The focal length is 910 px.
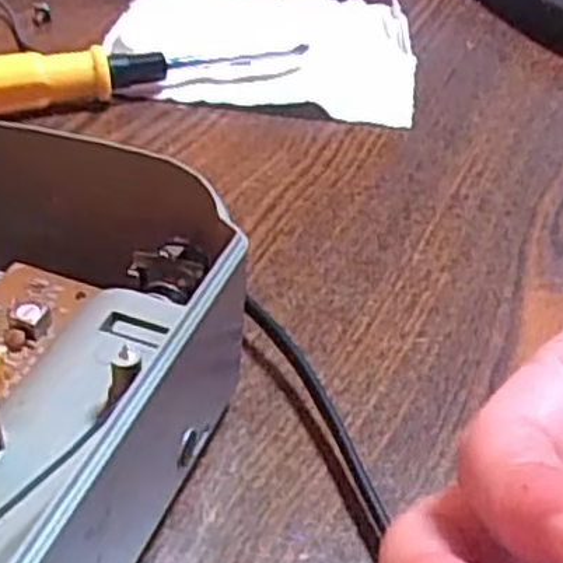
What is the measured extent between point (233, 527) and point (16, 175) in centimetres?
10.9

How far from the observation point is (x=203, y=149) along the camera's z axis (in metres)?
0.334

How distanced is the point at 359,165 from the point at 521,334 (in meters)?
0.094

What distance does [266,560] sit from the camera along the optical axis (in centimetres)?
20.6

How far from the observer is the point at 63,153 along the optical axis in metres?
0.235

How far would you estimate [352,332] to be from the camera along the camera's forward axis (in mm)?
265

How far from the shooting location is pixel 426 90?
1.224ft

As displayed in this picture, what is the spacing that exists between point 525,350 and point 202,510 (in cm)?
10.7

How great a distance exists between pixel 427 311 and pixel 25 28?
23.3 cm

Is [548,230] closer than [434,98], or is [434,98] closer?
[548,230]

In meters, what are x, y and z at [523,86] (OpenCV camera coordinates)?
(0.099, -0.080, 0.382)

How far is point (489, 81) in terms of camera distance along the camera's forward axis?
384mm

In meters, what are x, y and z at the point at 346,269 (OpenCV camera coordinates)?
(0.020, -0.004, 0.286)

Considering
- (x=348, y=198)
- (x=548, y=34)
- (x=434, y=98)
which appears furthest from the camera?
(x=548, y=34)

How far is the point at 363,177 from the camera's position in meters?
0.325

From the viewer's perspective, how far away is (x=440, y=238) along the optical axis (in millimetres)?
301

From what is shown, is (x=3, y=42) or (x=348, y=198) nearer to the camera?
(x=348, y=198)

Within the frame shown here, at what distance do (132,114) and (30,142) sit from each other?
115 millimetres

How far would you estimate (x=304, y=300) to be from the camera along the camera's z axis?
0.274 m

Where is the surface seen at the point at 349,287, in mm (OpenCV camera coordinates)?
(21, 2, 279)

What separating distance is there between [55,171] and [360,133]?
14.1 centimetres

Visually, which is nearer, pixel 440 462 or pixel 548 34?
pixel 440 462

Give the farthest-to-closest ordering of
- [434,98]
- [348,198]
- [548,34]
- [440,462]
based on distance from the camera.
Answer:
[548,34] → [434,98] → [348,198] → [440,462]
